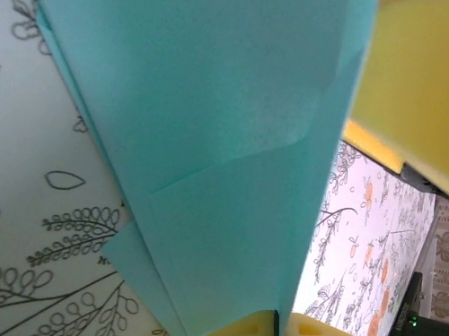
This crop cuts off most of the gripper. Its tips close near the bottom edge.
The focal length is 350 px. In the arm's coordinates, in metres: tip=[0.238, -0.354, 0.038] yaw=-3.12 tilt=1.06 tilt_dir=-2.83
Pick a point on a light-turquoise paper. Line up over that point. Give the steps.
Light-turquoise paper: pixel (213, 91)
Where the gripper would land: (226, 313)
Error right in the image ≈ -0.013 m
Error up in the image ≈ 0.060 m
Image right, in the arm's axes = (cos(yaw), sin(yaw)) = (cos(-3.12), sin(-3.12)) = (-1.000, -0.022)
Image up, in the arm's axes = (-sin(yaw), cos(yaw)) = (0.022, -1.000)
Move = error right × image right + error up × image up = -0.013 × (-1.000, -0.022) + 0.060 × (0.022, -1.000) = (0.014, -0.060) m
New position = tip + move = (0.238, -0.354) + (0.014, -0.060) = (0.252, -0.414) m
Distance to move = √(0.014² + (-0.060)²) = 0.062 m
Lined up already (within 0.02 m)? 0.062 ≥ 0.02, so no
